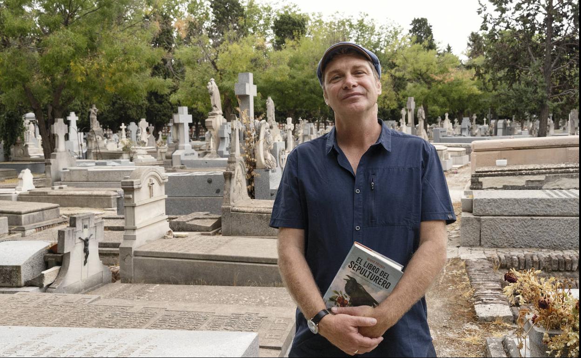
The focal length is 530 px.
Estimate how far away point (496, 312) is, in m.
4.77
